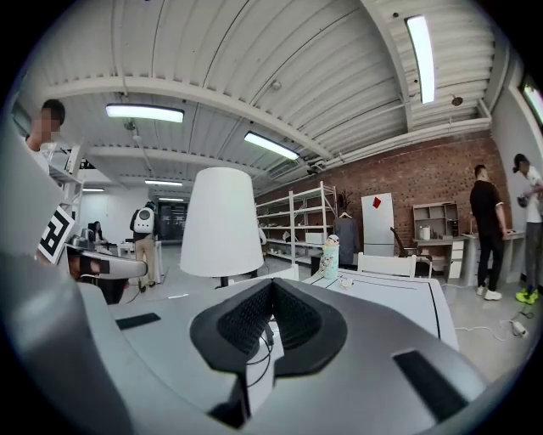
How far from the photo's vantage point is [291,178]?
4.07 m

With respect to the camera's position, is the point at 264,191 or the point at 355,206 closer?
the point at 355,206

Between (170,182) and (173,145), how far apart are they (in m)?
1.55

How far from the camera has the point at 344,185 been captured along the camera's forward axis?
2.90 m

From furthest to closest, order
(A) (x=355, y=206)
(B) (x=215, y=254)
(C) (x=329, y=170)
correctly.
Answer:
(C) (x=329, y=170)
(A) (x=355, y=206)
(B) (x=215, y=254)

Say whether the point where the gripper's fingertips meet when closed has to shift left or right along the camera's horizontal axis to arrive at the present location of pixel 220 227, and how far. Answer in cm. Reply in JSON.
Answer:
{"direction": "left", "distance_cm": 7.4}

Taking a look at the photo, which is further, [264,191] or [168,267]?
[264,191]

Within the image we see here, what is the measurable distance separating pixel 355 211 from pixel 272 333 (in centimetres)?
308.8

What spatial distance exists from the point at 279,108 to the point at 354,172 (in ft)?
7.18

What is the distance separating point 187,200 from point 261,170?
3.64 meters

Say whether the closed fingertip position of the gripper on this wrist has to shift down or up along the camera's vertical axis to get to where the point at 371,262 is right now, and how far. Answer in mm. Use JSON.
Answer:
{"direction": "down", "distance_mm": 252}

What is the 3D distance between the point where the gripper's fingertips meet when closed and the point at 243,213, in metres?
0.13

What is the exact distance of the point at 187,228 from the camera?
0.19m

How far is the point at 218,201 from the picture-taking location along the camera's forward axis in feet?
0.62

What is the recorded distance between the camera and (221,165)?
126.92 inches

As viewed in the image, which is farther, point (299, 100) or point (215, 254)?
point (299, 100)

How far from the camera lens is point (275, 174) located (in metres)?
3.94

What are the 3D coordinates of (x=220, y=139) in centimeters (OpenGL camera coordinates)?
(-116.4, 164.8, -238.5)

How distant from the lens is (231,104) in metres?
1.39

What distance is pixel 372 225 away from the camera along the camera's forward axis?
6.221 feet

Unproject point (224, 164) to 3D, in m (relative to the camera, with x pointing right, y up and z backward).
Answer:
(-1.384, 1.445, -3.265)

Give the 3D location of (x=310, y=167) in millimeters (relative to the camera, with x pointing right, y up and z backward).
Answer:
(945, 1296, -3210)

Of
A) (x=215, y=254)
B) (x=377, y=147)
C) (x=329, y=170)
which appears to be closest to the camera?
(x=215, y=254)

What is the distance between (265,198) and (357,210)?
3801 mm

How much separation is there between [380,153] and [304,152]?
1.81 m

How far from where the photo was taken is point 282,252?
399.0cm

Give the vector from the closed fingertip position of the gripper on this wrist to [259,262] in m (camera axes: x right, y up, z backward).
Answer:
(-0.020, -0.027, -0.110)
